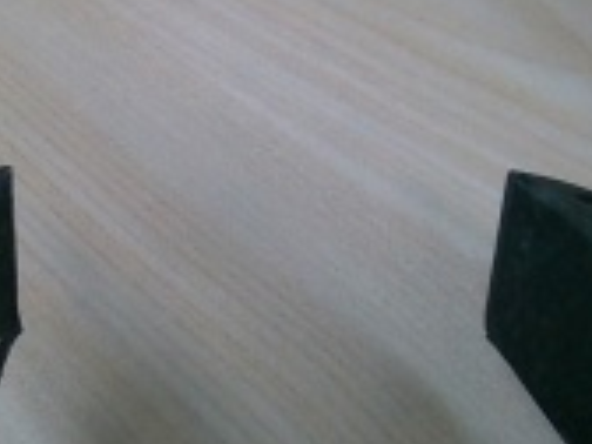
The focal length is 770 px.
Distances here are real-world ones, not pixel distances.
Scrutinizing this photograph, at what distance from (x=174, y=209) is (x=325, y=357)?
3.7cm

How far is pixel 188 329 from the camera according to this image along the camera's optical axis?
12.5 centimetres

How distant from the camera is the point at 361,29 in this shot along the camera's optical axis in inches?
6.19

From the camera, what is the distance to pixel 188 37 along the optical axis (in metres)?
0.154

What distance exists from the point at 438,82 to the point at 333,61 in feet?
0.067

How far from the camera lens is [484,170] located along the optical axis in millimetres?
142

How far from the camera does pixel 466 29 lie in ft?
0.519

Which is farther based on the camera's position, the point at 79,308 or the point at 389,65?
the point at 389,65

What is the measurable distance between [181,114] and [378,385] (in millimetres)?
61

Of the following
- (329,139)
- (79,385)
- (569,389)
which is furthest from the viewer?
(329,139)

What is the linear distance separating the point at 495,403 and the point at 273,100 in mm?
65

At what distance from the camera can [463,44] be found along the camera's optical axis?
0.156 meters

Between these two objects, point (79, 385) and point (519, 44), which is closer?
point (79, 385)

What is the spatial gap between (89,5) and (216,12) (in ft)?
0.091

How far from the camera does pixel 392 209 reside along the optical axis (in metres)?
0.138

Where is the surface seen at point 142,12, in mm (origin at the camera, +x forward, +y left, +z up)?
(157, 32, 44)

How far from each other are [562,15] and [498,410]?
83 mm

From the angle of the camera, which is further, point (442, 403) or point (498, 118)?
point (498, 118)

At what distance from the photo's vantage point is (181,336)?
0.407 feet

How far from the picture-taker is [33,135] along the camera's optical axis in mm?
141

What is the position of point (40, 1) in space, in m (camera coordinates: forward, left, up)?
(0.158, 0.055, 0.048)

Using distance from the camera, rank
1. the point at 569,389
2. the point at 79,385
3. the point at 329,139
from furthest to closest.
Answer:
the point at 329,139
the point at 79,385
the point at 569,389

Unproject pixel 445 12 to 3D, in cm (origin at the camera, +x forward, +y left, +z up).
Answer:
(16.0, -3.0, 4.3)
